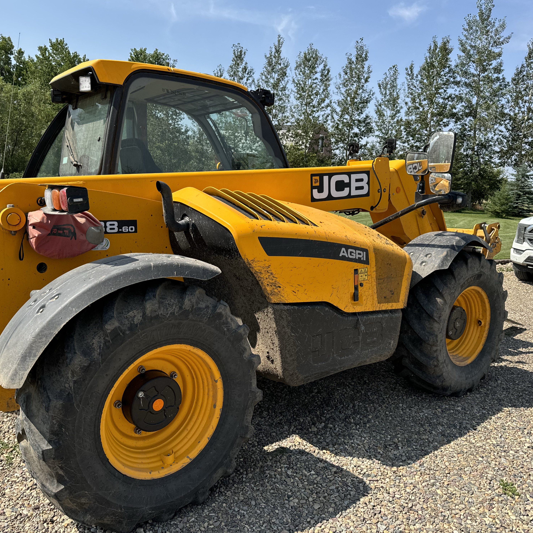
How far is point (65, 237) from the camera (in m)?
2.354
